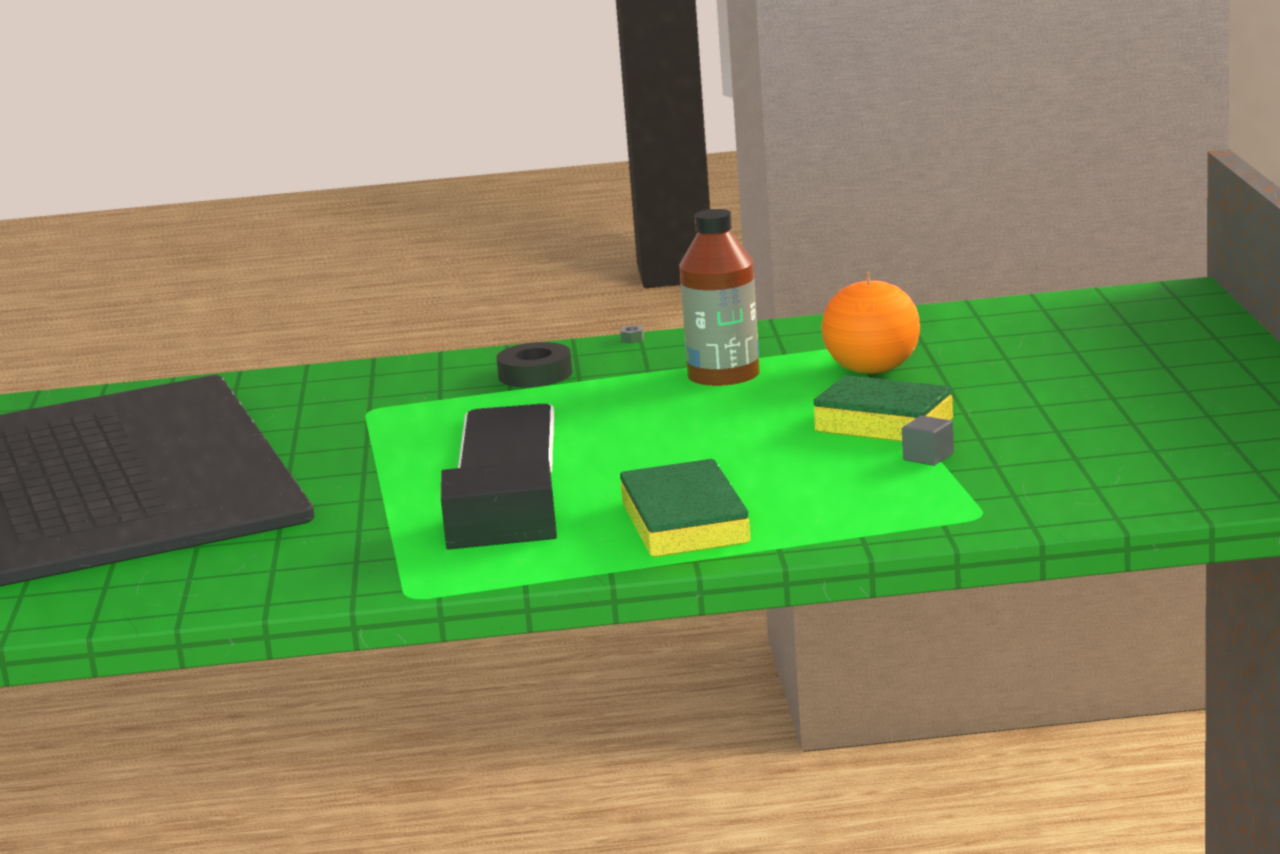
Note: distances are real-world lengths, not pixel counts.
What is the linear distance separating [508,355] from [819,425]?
31.9 centimetres

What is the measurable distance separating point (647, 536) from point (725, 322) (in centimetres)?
35.4

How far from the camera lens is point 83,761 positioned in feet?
11.358

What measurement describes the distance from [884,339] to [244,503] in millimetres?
538

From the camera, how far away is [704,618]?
12.309ft

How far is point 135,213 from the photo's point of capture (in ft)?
20.946

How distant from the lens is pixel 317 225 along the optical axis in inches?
241.25

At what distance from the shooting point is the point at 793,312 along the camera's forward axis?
10.177ft

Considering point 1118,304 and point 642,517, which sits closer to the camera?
point 642,517

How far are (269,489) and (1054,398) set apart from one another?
0.624m

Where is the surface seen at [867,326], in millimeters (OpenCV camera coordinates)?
(186, -82, 1986)

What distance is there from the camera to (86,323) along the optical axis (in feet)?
17.987

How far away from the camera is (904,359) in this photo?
6.603 feet

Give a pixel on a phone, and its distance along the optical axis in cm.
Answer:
(507,435), 193.4 cm

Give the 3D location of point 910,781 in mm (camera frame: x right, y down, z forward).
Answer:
(358, 470, 3223)

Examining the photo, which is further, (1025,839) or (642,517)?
(1025,839)

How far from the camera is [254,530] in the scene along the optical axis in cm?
180.0

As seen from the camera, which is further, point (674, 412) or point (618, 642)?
point (618, 642)

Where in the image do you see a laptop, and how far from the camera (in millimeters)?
(136, 478), 1895 millimeters
